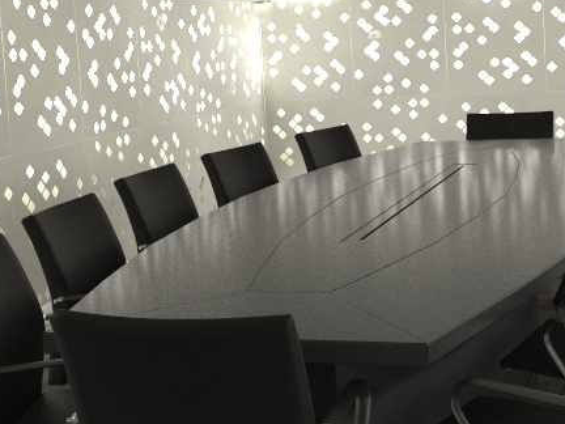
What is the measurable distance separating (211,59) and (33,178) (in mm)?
2044

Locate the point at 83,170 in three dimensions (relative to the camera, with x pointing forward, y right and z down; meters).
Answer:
(5.19, -0.88, -0.19)

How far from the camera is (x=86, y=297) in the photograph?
247 centimetres

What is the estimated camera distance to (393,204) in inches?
137

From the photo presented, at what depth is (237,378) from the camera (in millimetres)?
1846

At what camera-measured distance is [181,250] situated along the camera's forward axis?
2942 mm

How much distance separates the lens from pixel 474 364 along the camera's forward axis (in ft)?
9.72

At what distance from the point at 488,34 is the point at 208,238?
13.9 ft

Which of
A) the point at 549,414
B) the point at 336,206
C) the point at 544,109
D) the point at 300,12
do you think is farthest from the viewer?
the point at 300,12

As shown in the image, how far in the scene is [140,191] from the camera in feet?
12.4

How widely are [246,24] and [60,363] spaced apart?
5.03 metres

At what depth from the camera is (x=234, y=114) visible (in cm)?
691

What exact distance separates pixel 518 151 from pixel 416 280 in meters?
2.40

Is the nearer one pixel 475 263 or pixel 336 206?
pixel 475 263

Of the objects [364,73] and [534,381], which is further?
[364,73]

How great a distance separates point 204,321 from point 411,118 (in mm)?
5451

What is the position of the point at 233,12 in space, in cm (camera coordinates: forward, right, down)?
(695, -30, -120)

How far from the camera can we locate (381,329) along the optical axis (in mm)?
2068

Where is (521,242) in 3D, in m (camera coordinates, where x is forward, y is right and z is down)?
(2.78, 0.57, 0.07)

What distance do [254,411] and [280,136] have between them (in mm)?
5766

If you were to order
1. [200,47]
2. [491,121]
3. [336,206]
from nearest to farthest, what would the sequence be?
1. [336,206]
2. [491,121]
3. [200,47]

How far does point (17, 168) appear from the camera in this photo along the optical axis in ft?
15.4

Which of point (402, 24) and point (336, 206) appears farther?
point (402, 24)
